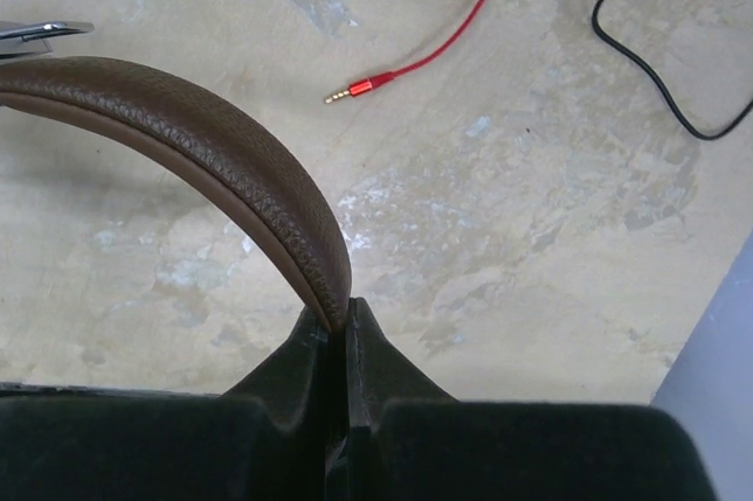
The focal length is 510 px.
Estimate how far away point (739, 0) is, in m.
0.296
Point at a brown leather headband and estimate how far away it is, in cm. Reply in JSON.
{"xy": [115, 97], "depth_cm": 10.1}
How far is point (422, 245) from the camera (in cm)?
32.4
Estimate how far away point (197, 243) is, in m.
0.292
